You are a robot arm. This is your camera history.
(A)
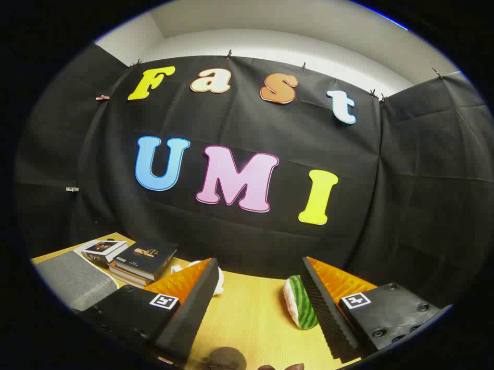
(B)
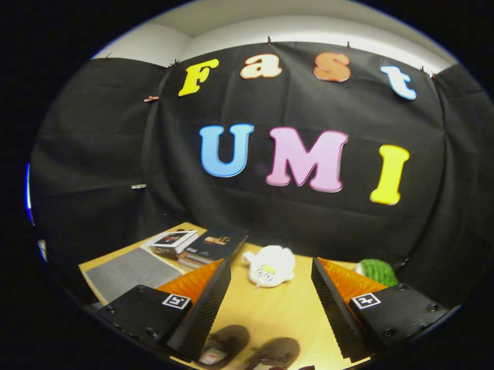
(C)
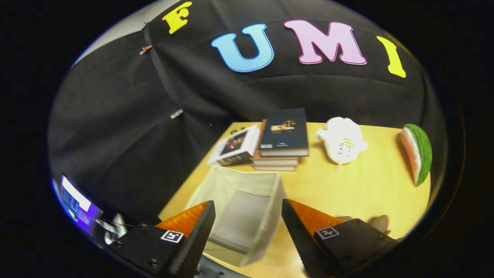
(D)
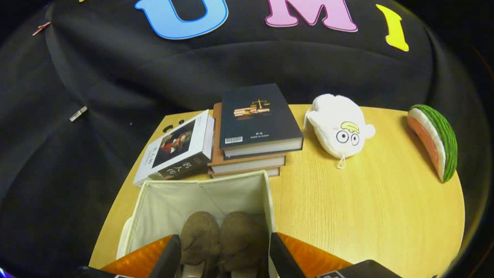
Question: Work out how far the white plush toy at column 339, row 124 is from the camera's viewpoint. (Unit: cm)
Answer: The white plush toy at column 339, row 124 appears at a camera distance of 39.7 cm.

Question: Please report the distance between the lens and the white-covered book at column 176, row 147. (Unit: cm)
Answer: The estimated depth of the white-covered book at column 176, row 147 from the camera is 43.7 cm.

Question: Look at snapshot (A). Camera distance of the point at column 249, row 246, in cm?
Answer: The point at column 249, row 246 is at a depth of 81.8 cm.

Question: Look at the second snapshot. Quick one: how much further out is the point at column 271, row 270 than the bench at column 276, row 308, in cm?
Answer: The point at column 271, row 270 is more remote from the camera than the bench at column 276, row 308 by 10.9 cm.

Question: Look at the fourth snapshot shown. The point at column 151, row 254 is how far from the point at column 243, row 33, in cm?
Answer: The estimated distance from the point at column 151, row 254 to the point at column 243, row 33 is 71.0 cm.

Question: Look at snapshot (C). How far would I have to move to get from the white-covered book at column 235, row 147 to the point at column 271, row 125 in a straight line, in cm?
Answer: The Euclidean distance from the white-covered book at column 235, row 147 to the point at column 271, row 125 measures 17.1 cm.

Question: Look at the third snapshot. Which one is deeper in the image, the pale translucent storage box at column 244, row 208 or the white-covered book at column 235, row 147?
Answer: Comparing how far the white-covered book at column 235, row 147 and the pale translucent storage box at column 244, row 208 are from the camera, the farther is the white-covered book.

